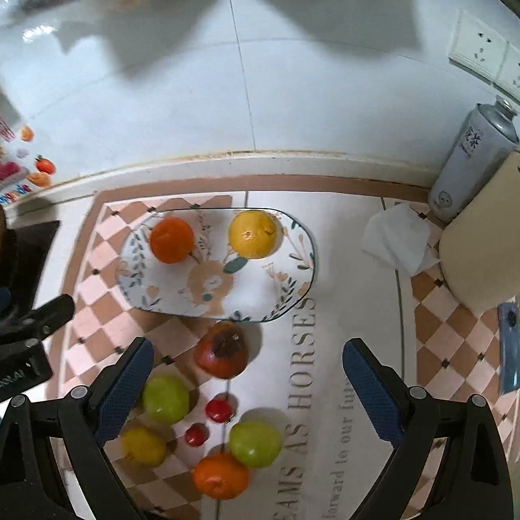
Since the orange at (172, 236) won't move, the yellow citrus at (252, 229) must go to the left in the image to meet it.
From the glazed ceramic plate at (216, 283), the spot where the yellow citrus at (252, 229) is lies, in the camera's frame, 1.8 inches right, 2.6 inches up and 1.7 inches back.
